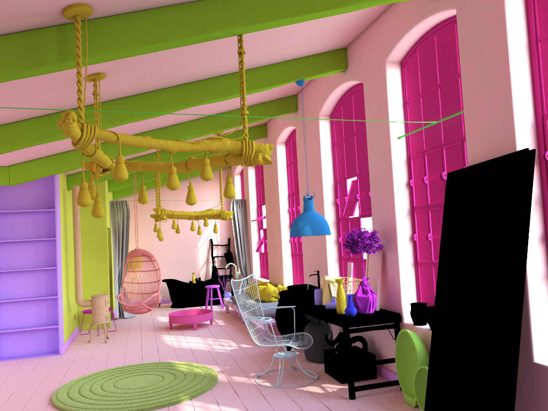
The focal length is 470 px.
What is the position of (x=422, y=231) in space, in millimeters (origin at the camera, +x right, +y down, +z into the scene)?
(1590, 225, 5080)

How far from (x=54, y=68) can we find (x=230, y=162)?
4.75 ft

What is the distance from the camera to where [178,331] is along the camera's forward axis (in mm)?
9067

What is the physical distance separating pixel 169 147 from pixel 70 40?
3.29 feet

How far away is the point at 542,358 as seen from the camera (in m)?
3.44

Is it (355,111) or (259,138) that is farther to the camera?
(259,138)

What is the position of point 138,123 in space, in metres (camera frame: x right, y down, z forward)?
(-1.94, -1.24, 6.78)

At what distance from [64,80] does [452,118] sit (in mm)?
3649

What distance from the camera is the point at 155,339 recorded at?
8493 millimetres

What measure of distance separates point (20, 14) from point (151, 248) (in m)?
10.7

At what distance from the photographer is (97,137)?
3.19 m

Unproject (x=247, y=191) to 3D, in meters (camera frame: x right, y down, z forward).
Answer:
(-0.67, -0.50, 12.08)

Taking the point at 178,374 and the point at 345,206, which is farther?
the point at 345,206

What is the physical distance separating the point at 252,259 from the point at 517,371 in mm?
9052

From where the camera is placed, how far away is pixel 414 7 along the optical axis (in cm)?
469

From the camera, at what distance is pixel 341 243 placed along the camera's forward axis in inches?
280

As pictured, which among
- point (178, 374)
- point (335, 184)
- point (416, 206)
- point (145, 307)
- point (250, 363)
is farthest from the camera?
point (145, 307)

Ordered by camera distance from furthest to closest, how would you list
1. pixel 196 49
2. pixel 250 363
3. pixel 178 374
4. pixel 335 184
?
pixel 335 184 → pixel 250 363 → pixel 178 374 → pixel 196 49

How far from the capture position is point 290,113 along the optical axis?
8246 millimetres

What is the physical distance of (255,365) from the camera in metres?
6.35

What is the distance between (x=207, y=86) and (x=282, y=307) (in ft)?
9.60

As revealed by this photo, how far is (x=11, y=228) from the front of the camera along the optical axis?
774 centimetres

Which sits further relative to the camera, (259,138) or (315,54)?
(259,138)
